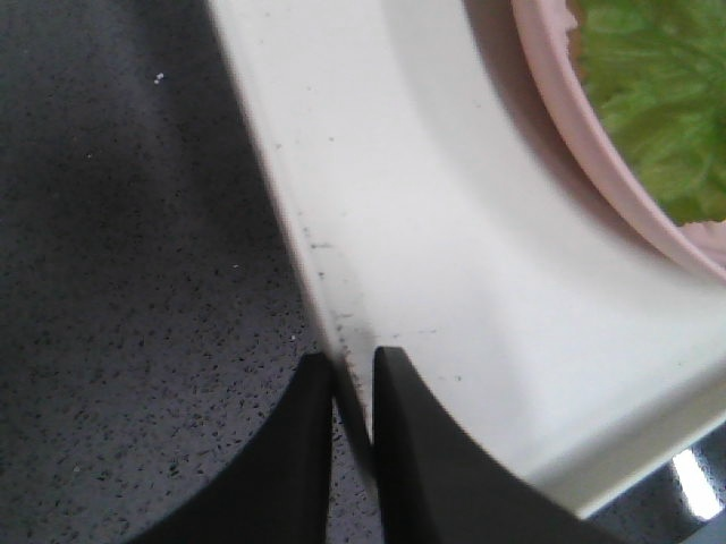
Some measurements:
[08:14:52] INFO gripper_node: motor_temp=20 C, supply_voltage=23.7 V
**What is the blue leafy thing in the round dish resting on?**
The leafy thing is green, not blue, and it rests in a pink dish.

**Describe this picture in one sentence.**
A white tray or board lies on a dark speckled surface, with a pink round dish holding something green and leafy at the upper right and dark gripper fingers at the bottom.

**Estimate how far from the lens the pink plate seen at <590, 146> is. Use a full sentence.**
The z-distance from the camera to the pink plate seen at <590, 146> is 150 mm.

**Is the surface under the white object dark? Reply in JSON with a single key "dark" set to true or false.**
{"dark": true}

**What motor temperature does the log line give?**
The log line gives a motor temperature of 20 C.

